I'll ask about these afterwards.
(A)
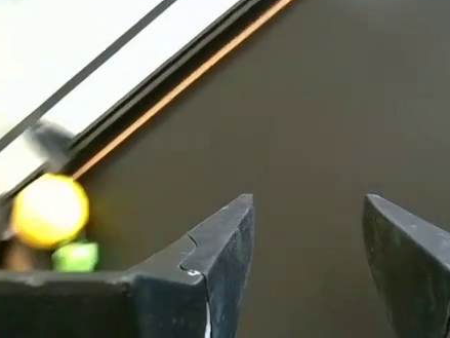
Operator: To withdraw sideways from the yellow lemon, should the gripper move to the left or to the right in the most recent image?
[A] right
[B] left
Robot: A
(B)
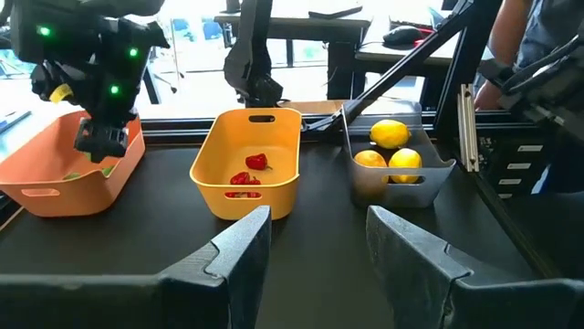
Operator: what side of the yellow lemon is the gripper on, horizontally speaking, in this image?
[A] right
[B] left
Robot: B
